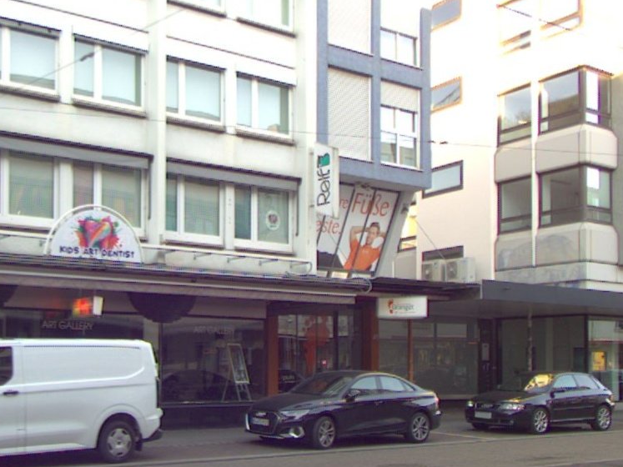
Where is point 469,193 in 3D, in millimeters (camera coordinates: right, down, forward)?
(5815, -1394, 33855)

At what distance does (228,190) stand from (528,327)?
17.5 metres

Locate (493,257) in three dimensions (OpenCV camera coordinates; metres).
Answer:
(6.55, 0.94, 32.87)

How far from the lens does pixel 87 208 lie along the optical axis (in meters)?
16.2

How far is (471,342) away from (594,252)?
4.99m

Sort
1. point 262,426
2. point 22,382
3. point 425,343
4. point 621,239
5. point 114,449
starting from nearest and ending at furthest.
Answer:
1. point 22,382
2. point 114,449
3. point 262,426
4. point 425,343
5. point 621,239

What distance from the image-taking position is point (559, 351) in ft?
110

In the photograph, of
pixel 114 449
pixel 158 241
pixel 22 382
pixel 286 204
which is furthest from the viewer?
pixel 286 204

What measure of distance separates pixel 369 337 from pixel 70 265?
12264 mm

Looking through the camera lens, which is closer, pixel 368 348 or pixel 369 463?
pixel 369 463

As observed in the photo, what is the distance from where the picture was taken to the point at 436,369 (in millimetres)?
28764

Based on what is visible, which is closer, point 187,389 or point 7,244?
point 7,244

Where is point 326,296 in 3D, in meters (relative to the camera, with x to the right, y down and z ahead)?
(0.32, 1.43, 20.04)

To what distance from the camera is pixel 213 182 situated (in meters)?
20.5

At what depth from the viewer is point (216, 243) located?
20235 mm

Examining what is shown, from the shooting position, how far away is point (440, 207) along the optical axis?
34.9 meters

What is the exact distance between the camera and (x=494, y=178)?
3344cm

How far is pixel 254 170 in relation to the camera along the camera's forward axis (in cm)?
2121

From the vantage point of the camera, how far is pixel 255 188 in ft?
70.8

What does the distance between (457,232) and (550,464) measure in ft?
73.2

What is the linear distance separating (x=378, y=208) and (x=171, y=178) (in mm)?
7582

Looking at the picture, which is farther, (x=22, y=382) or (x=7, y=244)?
(x=7, y=244)

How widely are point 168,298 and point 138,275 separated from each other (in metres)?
1.66
